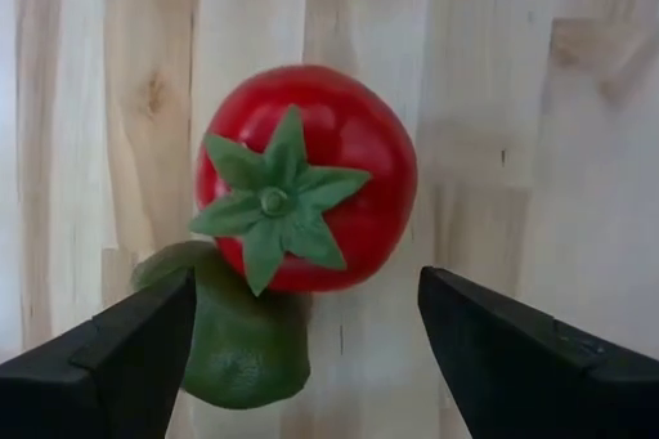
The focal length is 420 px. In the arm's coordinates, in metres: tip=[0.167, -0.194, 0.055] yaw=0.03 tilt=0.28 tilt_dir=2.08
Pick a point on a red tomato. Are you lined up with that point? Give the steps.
Red tomato: pixel (306, 183)
Going straight down, the gripper lands at: (311, 276)
Gap right in the image: about -0.001 m
Gap up in the image: about 0.027 m
Image right, in the arm's axes = (cos(yaw), sin(yaw)) = (cos(0.03), sin(0.03)) = (1.000, 0.030)
Image up, in the arm's axes = (-sin(yaw), cos(yaw)) = (-0.030, 1.000)
Move = gap right * image right + gap up * image up = -0.001 * (1.000, 0.030) + 0.027 * (-0.030, 1.000) = (-0.002, 0.027) m
Goal = tip + move = (0.167, -0.194) + (-0.002, 0.027) = (0.165, -0.167) m
Length of the move = sqrt((-0.002)^2 + 0.027^2) = 0.027 m
Lined up (within 0.02 m)? 0.027 >= 0.02, so no
